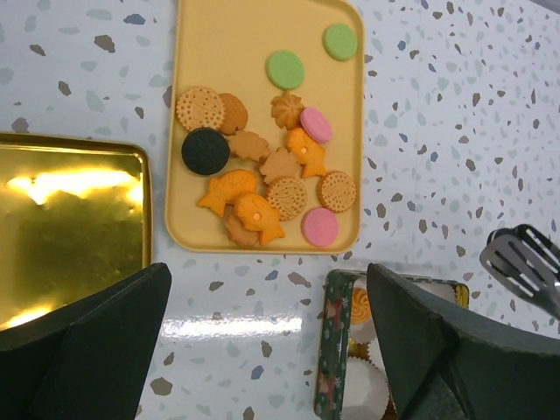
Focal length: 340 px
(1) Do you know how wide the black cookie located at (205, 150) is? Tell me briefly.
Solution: The width across the black cookie located at (205, 150) works out to 4.6 cm.
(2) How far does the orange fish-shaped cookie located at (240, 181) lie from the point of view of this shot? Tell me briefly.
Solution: The distance from the camera to the orange fish-shaped cookie located at (240, 181) is 34.4 cm.
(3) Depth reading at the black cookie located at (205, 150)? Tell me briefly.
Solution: The camera is separated from the black cookie located at (205, 150) by 32.9 cm.
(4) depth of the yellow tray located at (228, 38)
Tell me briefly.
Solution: The depth of the yellow tray located at (228, 38) is 36.7 cm.
